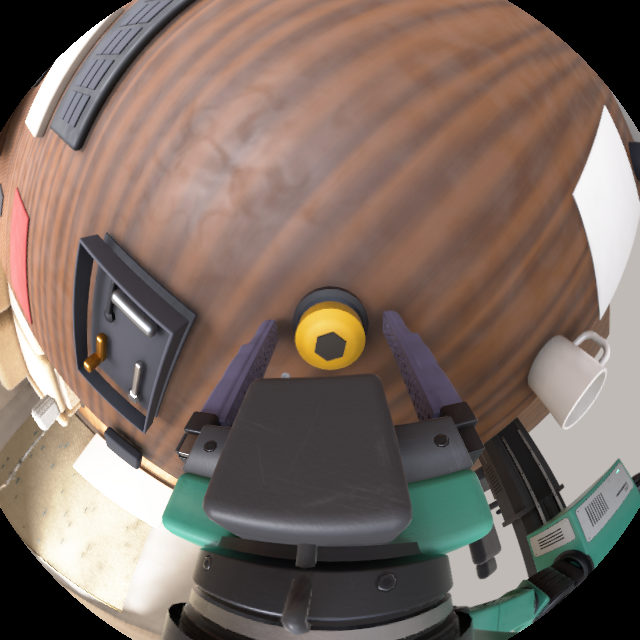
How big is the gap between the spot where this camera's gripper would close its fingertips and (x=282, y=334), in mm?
44

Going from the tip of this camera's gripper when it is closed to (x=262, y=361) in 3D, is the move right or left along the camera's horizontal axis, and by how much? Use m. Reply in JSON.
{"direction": "left", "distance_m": 0.042}

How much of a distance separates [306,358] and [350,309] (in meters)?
0.05

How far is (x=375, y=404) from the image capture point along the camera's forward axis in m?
0.04

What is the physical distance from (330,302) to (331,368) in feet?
0.15

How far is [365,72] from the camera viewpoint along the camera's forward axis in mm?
93

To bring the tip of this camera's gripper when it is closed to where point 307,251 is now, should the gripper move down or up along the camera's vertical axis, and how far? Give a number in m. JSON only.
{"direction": "up", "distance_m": 0.054}

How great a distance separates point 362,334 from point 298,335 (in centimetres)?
4.3

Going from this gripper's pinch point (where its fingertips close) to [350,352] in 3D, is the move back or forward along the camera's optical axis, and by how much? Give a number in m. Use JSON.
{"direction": "back", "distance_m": 0.021}

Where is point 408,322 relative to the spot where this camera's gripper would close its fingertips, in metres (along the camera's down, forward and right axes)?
(-0.002, 0.009, 0.067)

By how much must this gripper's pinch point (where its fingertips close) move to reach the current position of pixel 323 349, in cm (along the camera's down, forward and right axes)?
(1.5, -2.4, -0.5)

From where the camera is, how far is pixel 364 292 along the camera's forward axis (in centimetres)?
16.9

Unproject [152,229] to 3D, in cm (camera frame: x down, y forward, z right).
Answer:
(-8.2, 15.1, -15.2)

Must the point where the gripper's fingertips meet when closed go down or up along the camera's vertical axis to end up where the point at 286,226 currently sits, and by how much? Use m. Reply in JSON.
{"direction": "up", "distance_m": 0.072}

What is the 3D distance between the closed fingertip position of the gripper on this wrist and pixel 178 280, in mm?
140

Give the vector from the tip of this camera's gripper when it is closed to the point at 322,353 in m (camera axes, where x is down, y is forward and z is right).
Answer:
(0.018, -0.022, -0.006)

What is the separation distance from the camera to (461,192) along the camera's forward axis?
13.0 centimetres

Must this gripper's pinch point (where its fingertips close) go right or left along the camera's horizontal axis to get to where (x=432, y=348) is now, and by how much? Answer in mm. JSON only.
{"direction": "right", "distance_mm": 96}

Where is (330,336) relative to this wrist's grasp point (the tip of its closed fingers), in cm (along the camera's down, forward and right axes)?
(0.6, -2.8, -0.1)

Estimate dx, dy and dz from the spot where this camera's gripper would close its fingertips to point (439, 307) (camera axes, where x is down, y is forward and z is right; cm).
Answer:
(-1.5, 0.2, 9.4)
